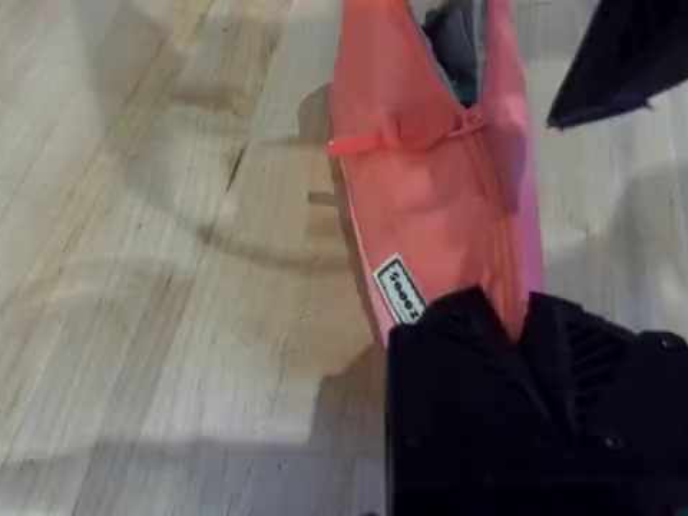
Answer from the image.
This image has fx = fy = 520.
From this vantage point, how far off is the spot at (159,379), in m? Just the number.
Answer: 0.235
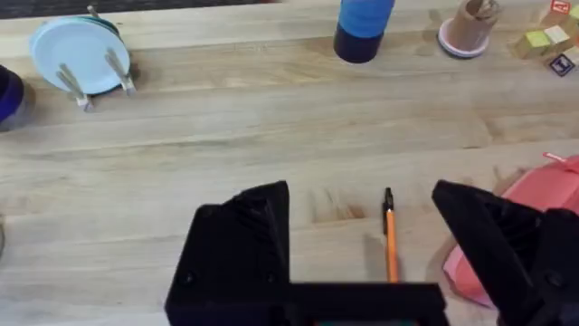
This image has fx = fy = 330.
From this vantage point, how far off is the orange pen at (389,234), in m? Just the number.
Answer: 0.427
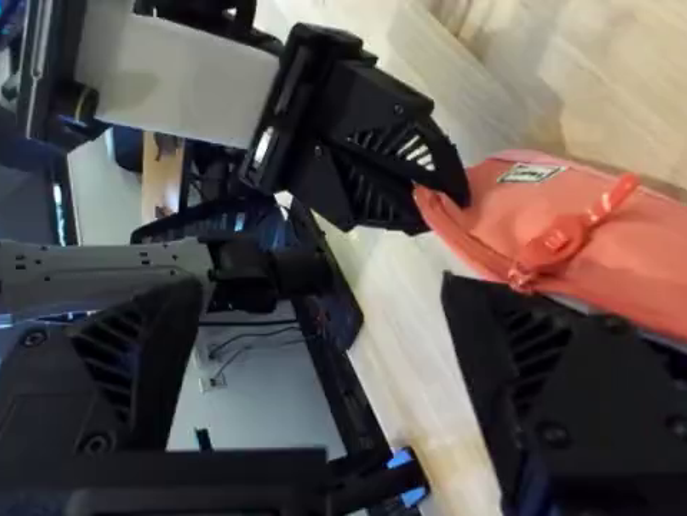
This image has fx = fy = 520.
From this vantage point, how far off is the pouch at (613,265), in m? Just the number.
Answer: 0.220
